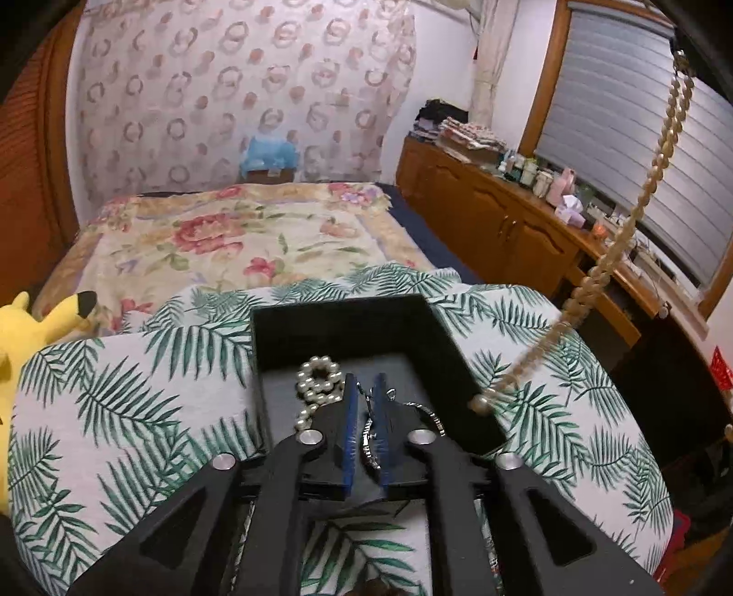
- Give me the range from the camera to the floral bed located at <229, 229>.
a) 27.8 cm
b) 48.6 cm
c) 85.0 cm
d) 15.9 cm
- c) 85.0 cm
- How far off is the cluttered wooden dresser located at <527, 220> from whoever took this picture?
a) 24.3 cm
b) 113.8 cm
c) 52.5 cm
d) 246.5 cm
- b) 113.8 cm
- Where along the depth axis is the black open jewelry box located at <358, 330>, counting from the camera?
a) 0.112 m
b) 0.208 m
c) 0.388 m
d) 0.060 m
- b) 0.208 m
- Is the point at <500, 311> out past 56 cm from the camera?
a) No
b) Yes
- a) No
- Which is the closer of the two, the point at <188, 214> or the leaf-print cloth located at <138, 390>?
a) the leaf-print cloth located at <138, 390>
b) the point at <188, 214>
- a) the leaf-print cloth located at <138, 390>
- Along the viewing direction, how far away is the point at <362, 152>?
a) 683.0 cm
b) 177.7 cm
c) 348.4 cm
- b) 177.7 cm
